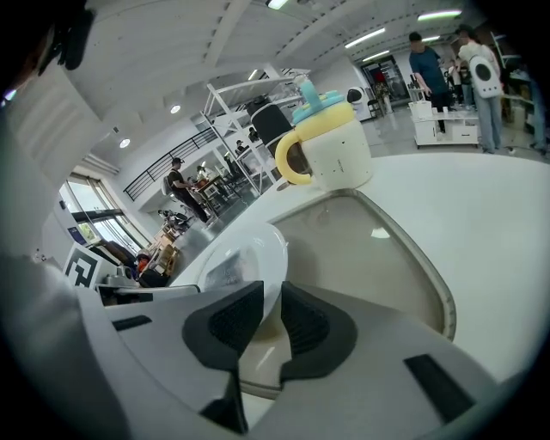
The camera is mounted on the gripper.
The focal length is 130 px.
### If you stretched a string from point (288, 193) straight to point (222, 254), how long would it be in mm? Roughly is fine. Answer in a sentence.
A straight line from point (288, 193) to point (222, 254) would be 233 mm long.

### What distance is point (222, 254) from the camera at in mm? Roughly is fine. Answer in a sentence.
By my estimate, point (222, 254) is 189 mm from the camera.

### what is distance of point (316, 202) to the camera
(Unit: mm) Roughly is fine. Answer in a sentence.
In camera coordinates, point (316, 202) has a depth of 237 mm.

